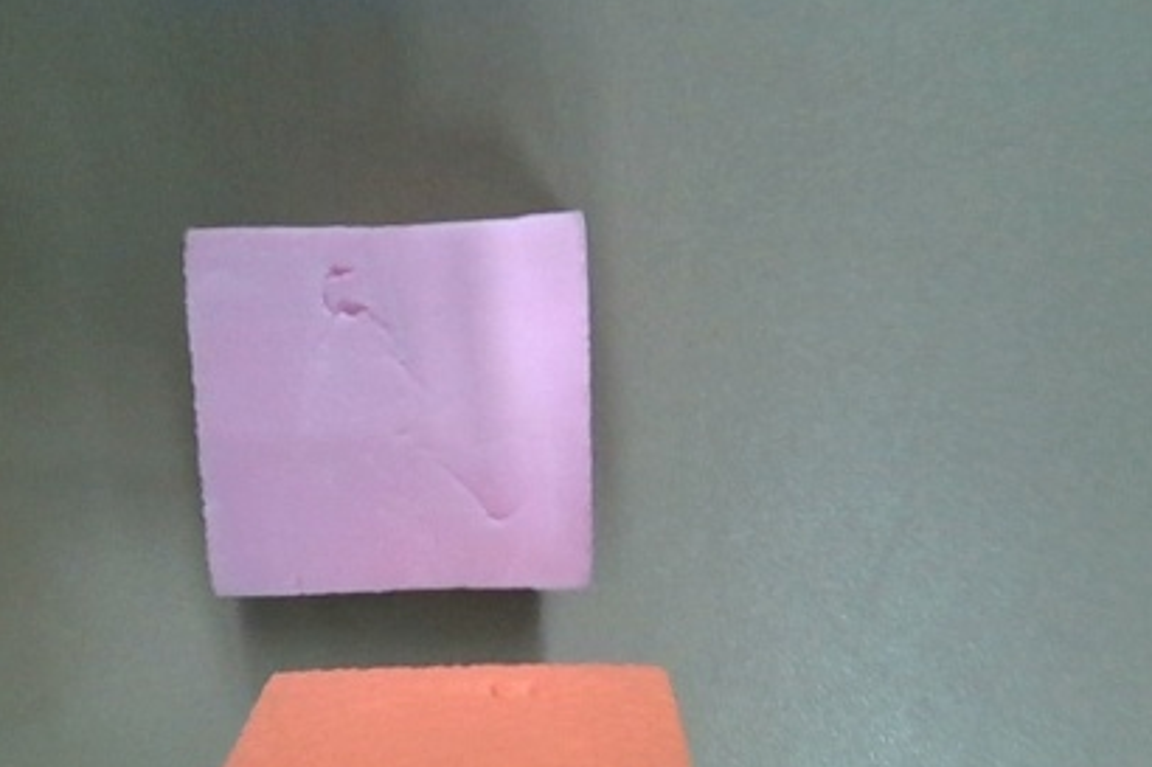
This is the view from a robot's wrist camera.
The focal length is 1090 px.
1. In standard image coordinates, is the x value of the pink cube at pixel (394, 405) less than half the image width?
yes
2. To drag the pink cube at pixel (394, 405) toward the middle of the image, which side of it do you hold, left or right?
right
